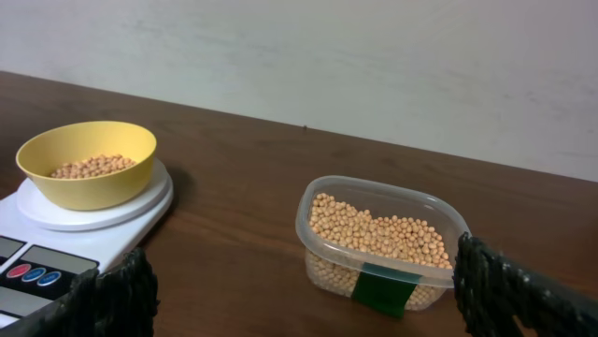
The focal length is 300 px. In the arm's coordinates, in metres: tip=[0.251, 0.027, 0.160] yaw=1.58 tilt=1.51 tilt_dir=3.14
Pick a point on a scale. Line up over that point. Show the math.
Scale: at (59, 241)
Going straight down, the gripper lands: below the image
Error right in the image ≈ -0.199 m
Error up in the image ≈ 0.140 m
Image right, in the arm's axes = (cos(yaw), sin(yaw)) = (cos(1.58), sin(1.58)) = (-0.009, 1.000)
Image up, in the arm's axes = (-sin(yaw), cos(yaw)) = (-1.000, -0.009)
Move = error right × image right + error up × image up = -0.199 × (-0.009, 1.000) + 0.140 × (-1.000, -0.009) = (-0.138, -0.200) m
New position = tip + move = (0.251, 0.027) + (-0.138, -0.200) = (0.113, -0.173) m
Distance to move = √((-0.138)² + (-0.200)²) = 0.243 m
Lined up to begin with (within 0.02 m)? 0.243 ≥ 0.02, so no
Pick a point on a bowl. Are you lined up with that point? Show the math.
Bowl: at (67, 144)
Going straight down, the gripper lands: below the image
Error right in the image ≈ -0.242 m
Error up in the image ≈ 0.234 m
Image right, in the arm's axes = (cos(yaw), sin(yaw)) = (cos(1.58), sin(1.58)) = (-0.009, 1.000)
Image up, in the arm's axes = (-sin(yaw), cos(yaw)) = (-1.000, -0.009)
Move = error right × image right + error up × image up = -0.242 × (-0.009, 1.000) + 0.234 × (-1.000, -0.009) = (-0.232, -0.244) m
New position = tip + move = (0.251, 0.027) + (-0.232, -0.244) = (0.019, -0.217) m
Distance to move = √((-0.232)² + (-0.244)²) = 0.337 m
Lined up (within 0.02 m)? 0.337 ≥ 0.02, so no
